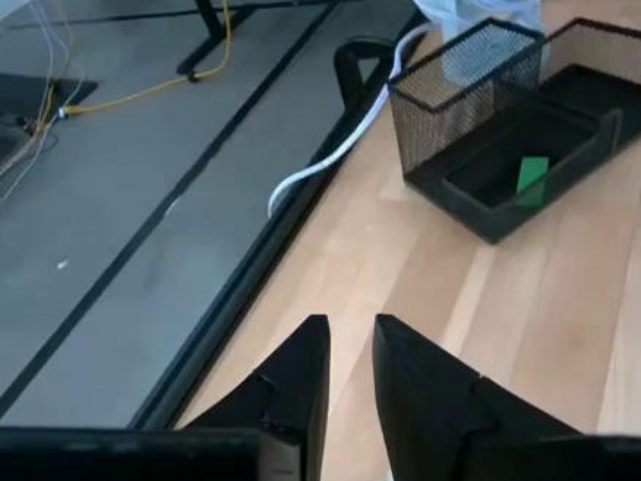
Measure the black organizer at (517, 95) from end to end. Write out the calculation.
Actual size ≈ 21.4 cm
Edges: (411, 185), (624, 28)
Size in the image = √((624 − 411)² + (185 − 28)²) = 265 px
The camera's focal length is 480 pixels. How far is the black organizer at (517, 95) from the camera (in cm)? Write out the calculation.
Distance = focal length × actual size / size in the image = 480 × 21.4 / 265 = 38.8 cm
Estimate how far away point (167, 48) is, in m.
2.97
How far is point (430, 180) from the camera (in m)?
0.39
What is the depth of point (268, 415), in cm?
6.1
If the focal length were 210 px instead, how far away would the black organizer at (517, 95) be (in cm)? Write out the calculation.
Distance = focal length × actual size / size in the image = 210 × 21.4 / 265 = 17.0 cm
